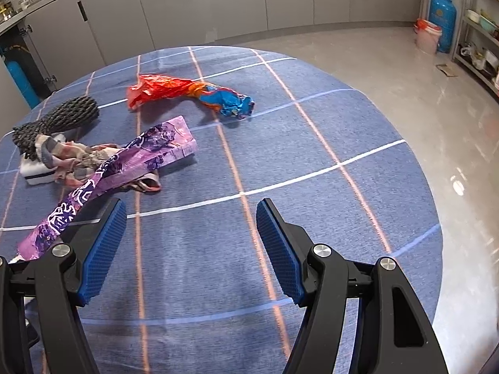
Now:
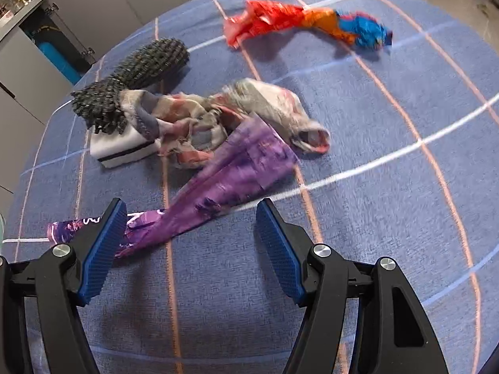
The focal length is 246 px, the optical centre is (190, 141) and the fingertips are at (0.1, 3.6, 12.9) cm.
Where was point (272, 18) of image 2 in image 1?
[152, 92]
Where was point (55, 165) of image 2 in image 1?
out of view
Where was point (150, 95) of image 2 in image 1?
[52, 140]
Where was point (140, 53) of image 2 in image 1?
[62, 106]
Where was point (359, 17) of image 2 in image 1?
[222, 92]
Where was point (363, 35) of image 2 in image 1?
[224, 106]
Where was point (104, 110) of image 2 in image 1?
[29, 144]
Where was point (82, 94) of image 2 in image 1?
[19, 130]
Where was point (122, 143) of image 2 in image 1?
[39, 169]
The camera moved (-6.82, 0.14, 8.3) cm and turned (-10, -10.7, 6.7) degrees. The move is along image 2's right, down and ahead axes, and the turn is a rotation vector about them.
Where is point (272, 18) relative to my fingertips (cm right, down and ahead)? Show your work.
Same point in image 1: (152, 92)
Lens distortion: too large to triangulate
Estimated depth ≈ 17.4 cm
Right of the camera ≈ 6.7 cm
Down from the camera ≈ -10.0 cm
Offset = (right, down, depth) - fingertips = (6.7, -10.0, 17.4) - (0.1, 3.6, 12.9) = (6.6, -13.6, 4.5) cm
Between the fingers? no
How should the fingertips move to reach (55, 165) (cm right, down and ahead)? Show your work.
Same point in image 1: out of view, so can't triangulate
Estimated depth ≈ 24.4 cm
Right of the camera ≈ -15.1 cm
Down from the camera ≈ 2.6 cm
Offset = (right, down, depth) - fingertips = (-15.1, 2.6, 24.4) - (0.1, 3.6, 12.9) = (-15.2, -1.0, 11.5) cm
Between the fingers? no
